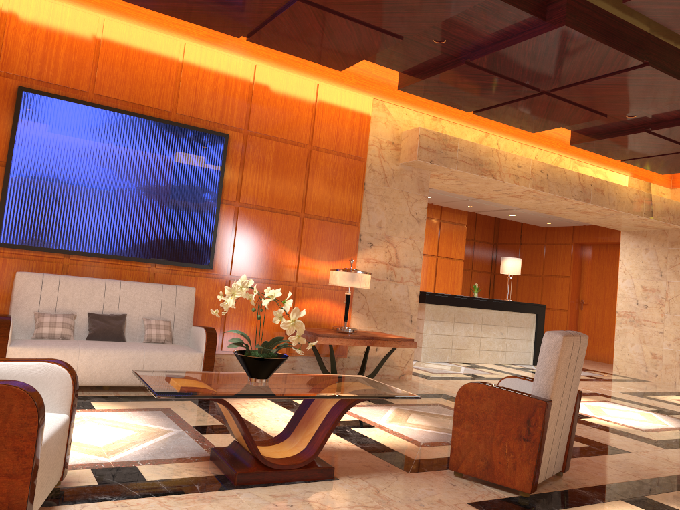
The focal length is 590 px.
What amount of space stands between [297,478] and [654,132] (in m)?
5.98

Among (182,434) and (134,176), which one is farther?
(134,176)

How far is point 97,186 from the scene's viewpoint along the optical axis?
5.61m

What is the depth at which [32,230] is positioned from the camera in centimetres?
534

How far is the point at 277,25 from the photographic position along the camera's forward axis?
5.05 metres

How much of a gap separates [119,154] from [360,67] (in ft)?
10.3

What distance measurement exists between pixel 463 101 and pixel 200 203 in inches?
122

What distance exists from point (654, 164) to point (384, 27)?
17.8 ft

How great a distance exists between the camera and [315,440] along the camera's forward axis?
11.4 feet

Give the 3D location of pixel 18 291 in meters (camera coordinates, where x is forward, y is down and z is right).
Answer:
(5.10, 0.31, -2.76)

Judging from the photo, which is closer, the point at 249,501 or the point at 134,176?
the point at 249,501

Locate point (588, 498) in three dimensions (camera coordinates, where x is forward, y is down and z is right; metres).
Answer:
(3.58, 1.44, 1.48)

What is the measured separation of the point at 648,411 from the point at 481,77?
447 centimetres

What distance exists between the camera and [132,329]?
18.1ft

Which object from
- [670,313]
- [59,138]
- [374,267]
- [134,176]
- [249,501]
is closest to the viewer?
[249,501]

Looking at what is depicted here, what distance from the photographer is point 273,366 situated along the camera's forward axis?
11.3ft

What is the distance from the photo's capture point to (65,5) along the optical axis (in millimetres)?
5506

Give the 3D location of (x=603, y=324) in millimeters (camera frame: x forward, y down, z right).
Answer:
(13542, 1577, 5990)

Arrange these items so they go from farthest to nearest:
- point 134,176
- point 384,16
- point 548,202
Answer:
point 548,202 > point 134,176 > point 384,16

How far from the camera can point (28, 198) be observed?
17.4 ft

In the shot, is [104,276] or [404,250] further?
[404,250]

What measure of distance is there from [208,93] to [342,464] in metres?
4.15

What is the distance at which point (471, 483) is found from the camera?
3.62 metres
